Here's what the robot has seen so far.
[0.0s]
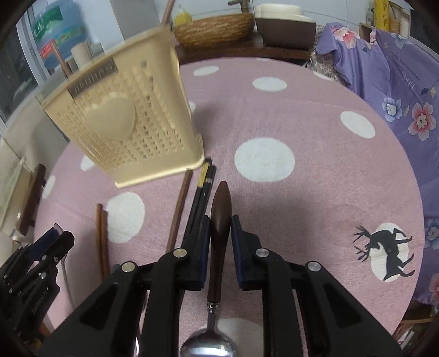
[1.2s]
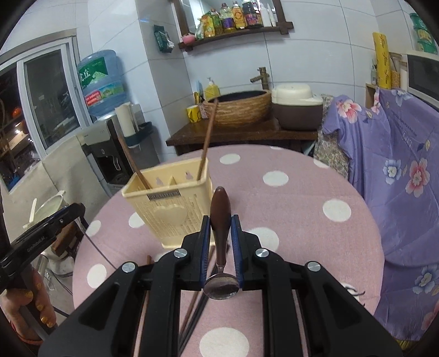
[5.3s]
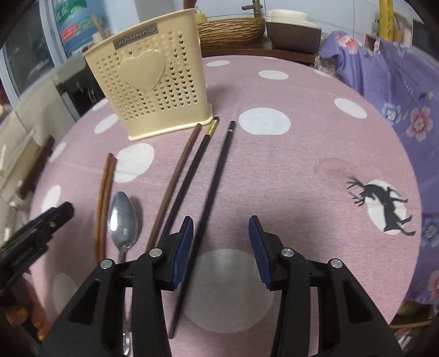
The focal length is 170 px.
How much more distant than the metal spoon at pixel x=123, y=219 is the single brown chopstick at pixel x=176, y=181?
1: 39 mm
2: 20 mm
1: 39 mm
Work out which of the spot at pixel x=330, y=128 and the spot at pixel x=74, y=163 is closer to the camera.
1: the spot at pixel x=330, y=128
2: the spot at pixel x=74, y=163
1: the spot at pixel x=330, y=128
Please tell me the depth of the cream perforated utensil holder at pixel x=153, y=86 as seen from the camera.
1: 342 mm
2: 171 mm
2: 171 mm
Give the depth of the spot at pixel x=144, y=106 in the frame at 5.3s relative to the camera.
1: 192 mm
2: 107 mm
1: 192 mm
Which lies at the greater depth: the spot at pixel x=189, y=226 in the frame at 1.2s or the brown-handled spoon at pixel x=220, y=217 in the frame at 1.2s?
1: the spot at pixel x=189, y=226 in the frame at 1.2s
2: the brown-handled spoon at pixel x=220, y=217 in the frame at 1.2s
1: the spot at pixel x=189, y=226 in the frame at 1.2s
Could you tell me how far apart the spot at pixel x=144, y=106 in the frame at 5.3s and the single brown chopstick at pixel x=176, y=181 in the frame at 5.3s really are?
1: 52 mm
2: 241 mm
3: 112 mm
3: 112 mm
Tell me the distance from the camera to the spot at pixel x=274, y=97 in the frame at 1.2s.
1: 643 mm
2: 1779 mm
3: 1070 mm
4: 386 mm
1: 643 mm
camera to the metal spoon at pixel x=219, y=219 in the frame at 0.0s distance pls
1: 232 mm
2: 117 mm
2: 117 mm
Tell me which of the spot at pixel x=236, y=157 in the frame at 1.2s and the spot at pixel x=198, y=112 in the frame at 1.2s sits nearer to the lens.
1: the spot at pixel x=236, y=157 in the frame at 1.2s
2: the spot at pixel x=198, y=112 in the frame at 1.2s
1: the spot at pixel x=236, y=157 in the frame at 1.2s
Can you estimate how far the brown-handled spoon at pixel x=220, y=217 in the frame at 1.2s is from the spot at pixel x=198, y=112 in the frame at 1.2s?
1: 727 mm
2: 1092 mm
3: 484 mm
2: 1092 mm
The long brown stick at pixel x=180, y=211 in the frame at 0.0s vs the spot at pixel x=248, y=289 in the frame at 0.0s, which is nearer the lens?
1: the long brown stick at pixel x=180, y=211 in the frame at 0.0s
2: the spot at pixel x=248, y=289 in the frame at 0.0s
2: the spot at pixel x=248, y=289 in the frame at 0.0s
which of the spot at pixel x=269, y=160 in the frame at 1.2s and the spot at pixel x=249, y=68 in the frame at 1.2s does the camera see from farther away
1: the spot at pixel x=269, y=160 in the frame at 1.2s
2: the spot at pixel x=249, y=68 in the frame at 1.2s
2: the spot at pixel x=249, y=68 in the frame at 1.2s
